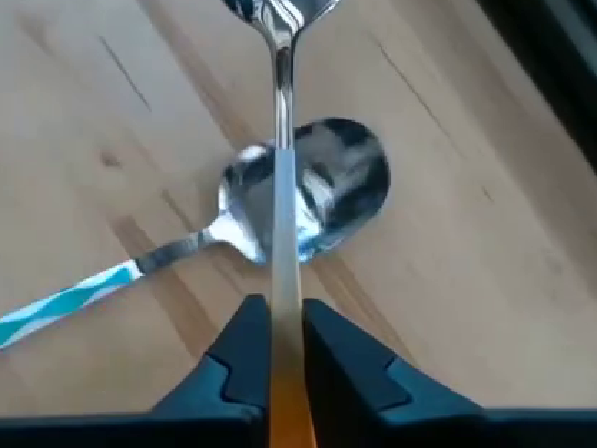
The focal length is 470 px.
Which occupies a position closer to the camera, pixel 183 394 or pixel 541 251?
pixel 183 394

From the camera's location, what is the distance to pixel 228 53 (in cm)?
14.6

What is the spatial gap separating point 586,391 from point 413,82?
112 mm

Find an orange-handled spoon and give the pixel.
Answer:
[281, 149]

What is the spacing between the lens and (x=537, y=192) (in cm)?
15.8

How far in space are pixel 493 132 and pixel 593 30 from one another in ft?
0.127

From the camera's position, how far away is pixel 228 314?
0.137 metres

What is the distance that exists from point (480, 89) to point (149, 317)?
12.8 cm

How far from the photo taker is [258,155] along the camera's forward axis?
0.138 m

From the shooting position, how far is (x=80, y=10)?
0.140 metres

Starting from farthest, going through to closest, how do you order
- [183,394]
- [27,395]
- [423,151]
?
[423,151] → [27,395] → [183,394]

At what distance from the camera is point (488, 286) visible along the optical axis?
5.98 inches

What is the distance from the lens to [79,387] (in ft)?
0.417

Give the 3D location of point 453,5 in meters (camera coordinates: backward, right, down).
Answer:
(-0.161, 0.051, -0.073)

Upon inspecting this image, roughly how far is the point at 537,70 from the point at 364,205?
79 millimetres

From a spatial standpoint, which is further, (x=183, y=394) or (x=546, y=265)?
(x=546, y=265)

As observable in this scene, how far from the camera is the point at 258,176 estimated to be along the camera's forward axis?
0.136 metres

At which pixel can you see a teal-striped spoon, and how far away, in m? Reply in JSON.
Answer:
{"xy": [108, 284], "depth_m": 0.124}

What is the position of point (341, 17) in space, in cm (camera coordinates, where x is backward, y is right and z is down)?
(-15.4, 1.3, -6.7)
